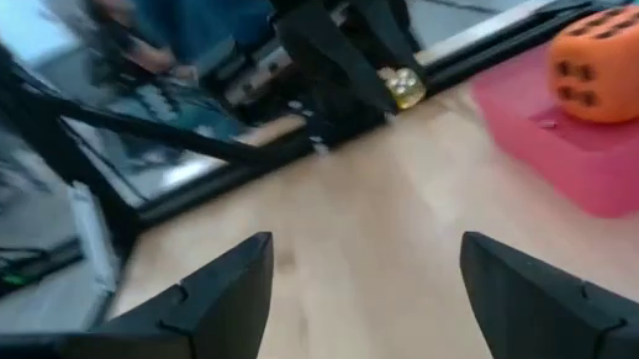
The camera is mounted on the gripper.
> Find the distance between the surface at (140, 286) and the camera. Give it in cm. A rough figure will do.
49
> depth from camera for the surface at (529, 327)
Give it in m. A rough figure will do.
0.07
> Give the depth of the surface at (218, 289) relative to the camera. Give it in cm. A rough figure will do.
7
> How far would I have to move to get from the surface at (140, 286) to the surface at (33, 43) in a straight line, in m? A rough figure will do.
3.34
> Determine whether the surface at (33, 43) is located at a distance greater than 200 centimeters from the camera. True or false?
True.
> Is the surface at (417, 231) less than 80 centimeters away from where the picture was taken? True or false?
True.
